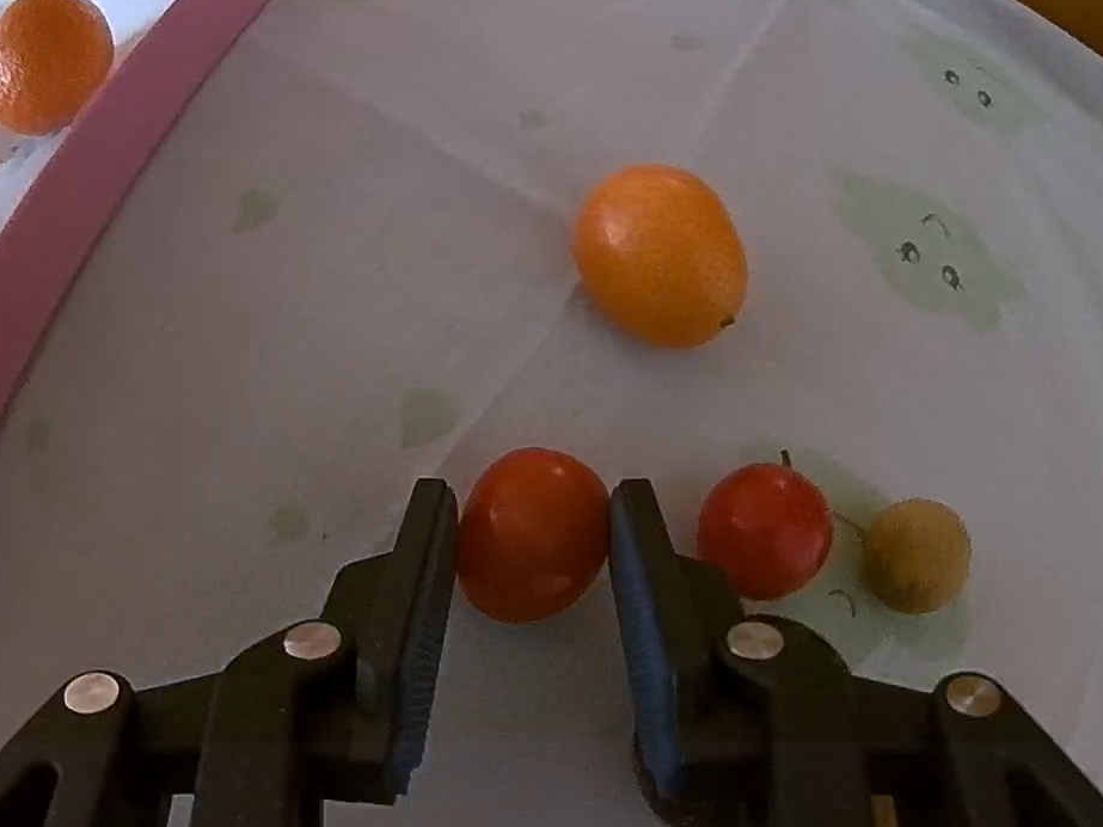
Operator: Depth of the small tan-brown round fruit from the viewer?
Robot: About 12.3 centimeters
Operator: Depth of the smooth orange citrus from the viewer?
Robot: About 14.1 centimeters
Operator: Depth of the tablecloth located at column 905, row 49 from the viewer?
Robot: About 22.7 centimeters
Operator: Depth of the red-orange tomato from the viewer?
Robot: About 11.4 centimeters
Operator: What's the actual width across the smooth orange citrus?
Robot: About 3.4 centimeters
